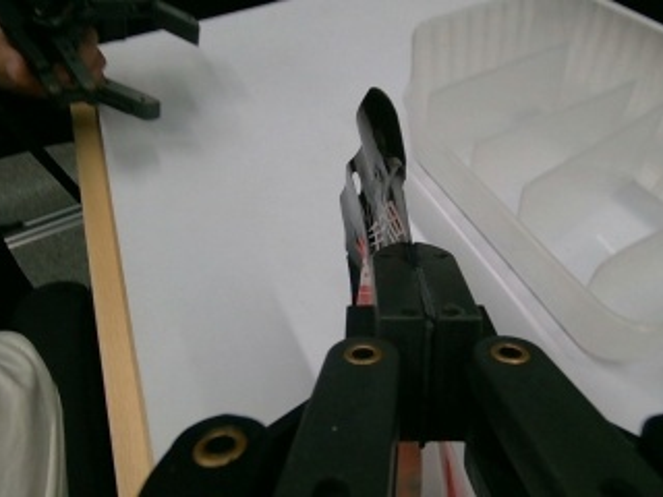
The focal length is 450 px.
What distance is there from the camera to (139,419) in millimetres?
250

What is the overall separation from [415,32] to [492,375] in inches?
11.08

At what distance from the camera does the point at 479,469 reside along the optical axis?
2.82 inches

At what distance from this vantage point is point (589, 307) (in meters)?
0.199

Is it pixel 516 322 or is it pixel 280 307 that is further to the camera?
pixel 280 307

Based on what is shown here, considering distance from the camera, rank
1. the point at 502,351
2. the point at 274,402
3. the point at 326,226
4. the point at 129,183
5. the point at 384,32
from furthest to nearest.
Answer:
1. the point at 384,32
2. the point at 129,183
3. the point at 326,226
4. the point at 274,402
5. the point at 502,351

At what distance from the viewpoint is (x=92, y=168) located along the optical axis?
392 millimetres

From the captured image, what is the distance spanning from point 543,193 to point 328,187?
0.157 meters

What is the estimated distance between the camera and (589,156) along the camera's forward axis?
0.240m

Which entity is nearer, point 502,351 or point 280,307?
point 502,351

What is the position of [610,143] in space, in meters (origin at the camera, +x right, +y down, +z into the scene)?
(0.161, -0.061, 0.245)

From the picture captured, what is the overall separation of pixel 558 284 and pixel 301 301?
147mm

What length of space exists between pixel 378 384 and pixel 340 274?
8.85 inches

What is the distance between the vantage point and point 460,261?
28.3cm

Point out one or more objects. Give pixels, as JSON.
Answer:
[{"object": "packet", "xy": [378, 177]}]

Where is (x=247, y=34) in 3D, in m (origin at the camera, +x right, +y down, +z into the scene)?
(-0.091, -0.235, 0.501)

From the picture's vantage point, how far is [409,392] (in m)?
0.079

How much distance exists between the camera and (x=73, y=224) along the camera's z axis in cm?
138.6
